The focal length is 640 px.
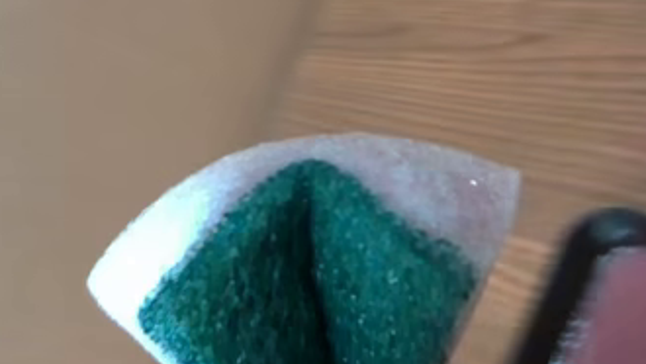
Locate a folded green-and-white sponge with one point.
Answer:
(312, 296)

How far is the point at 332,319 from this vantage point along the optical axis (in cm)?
7.2

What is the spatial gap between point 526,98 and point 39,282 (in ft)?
1.162

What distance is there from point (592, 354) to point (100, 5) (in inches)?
14.87

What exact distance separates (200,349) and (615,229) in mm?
278

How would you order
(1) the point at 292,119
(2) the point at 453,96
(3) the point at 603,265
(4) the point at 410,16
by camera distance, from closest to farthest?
(3) the point at 603,265 < (2) the point at 453,96 < (4) the point at 410,16 < (1) the point at 292,119

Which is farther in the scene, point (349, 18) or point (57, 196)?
point (349, 18)

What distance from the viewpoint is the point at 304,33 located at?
0.543 meters

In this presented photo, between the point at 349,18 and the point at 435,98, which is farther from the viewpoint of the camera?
the point at 349,18

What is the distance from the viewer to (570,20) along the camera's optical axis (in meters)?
0.375

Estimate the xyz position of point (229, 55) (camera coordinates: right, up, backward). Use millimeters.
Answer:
(-74, 101, -507)

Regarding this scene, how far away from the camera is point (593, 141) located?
13.39 inches

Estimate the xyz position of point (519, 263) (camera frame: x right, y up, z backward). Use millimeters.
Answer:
(107, -44, -346)

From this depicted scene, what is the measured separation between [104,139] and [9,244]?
9.7 cm

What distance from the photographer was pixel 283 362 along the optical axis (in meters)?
0.069

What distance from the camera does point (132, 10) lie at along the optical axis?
456 mm

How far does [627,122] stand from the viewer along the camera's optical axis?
331mm

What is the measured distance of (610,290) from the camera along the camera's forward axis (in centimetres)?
30.4
